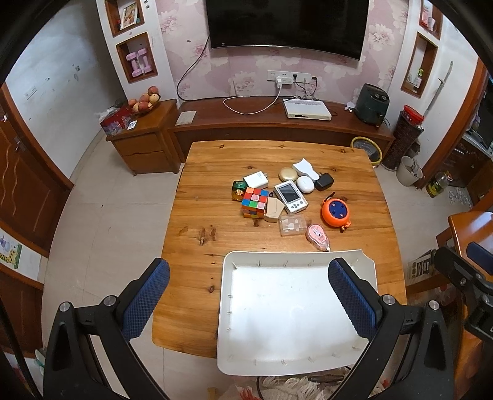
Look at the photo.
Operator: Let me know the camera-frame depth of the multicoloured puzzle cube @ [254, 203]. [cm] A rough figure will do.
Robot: 44 cm
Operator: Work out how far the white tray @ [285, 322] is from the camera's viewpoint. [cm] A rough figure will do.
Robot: 35 cm
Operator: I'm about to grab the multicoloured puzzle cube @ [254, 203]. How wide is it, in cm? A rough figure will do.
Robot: 6 cm
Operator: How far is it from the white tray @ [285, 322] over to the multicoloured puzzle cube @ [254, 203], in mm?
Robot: 281 mm
